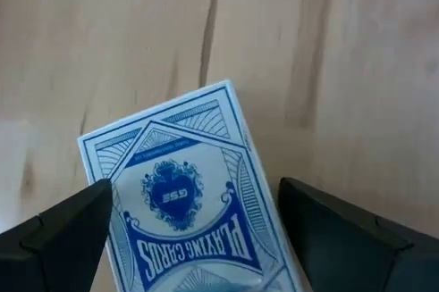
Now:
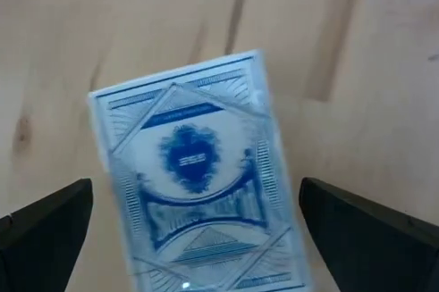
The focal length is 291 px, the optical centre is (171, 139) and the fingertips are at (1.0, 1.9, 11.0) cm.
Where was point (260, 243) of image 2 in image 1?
[253, 284]
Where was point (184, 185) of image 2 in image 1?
[169, 222]
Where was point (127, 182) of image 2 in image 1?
[115, 221]
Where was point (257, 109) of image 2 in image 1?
[234, 139]
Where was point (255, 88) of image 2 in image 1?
[230, 118]
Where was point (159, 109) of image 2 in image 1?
[140, 147]
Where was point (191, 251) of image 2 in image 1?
out of view
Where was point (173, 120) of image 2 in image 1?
[154, 157]
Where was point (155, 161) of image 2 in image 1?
[139, 198]
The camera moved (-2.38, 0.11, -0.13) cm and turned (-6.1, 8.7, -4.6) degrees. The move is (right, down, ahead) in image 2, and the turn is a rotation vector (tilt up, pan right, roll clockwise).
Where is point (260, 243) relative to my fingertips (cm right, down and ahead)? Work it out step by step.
Match in image 1: (253, 284)
Lens distortion: small
Corrected for the turn = (253, 284) rotated by (6.1, -8.7, 4.6) degrees = (195, 248)
Parallax in x = 195 - 260 = -65 px
Pixels from centre = 195 - 171 = 24 px
Depth = (focal length * move right - pixels from centre * move ahead) / parallax = (291 * (-2.38) - 24 * (-0.13)) / (-65) = (-692.58 - (-3.12)) / (-65) = -689.46 / (-65) = 10.6 cm
Right of the camera = (x - centre x) * depth / focal length = (260 - 171) * 10.6 / 291 = 3.2 cm
Down from the camera = (y - centre y) * depth / focal length = (243 - 139) * 10.6 / 291 = 3.8 cm
Offset = (right, down, depth) - fingertips = (3.2, 3.8, 10.6) - (1.0, 1.9, 11.0) = (2.2, 1.9, -0.4) cm
If I closed now, would that point be between the fingertips? maybe
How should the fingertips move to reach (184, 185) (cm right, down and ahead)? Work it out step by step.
Match in image 1: (169, 222)
Lens distortion: small
Corrected for the turn = (169, 222) rotated by (6.1, -8.7, 4.6) degrees = (120, 188)
Parallax in x = 120 - 184 = -64 px
Pixels from centre = 120 - 171 = -51 px
Depth = (focal length * move right - pixels from centre * move ahead) / parallax = (291 * (-2.38) - (-51) * (-0.13)) / (-64) = (-692.58 - 6.63) / (-64) = -699.21 / (-64) = 10.9 cm
Right of the camera = (x - centre x) * depth / focal length = (184 - 171) * 10.9 / 291 = 0.5 cm
Down from the camera = (y - centre y) * depth / focal length = (185 - 139) * 10.9 / 291 = 1.7 cm
Offset = (right, down, depth) - fingertips = (0.5, 1.7, 10.9) - (1.0, 1.9, 11.0) = (-0.5, -0.2, -0.1) cm
If I closed now, would that point be between the fingertips? yes
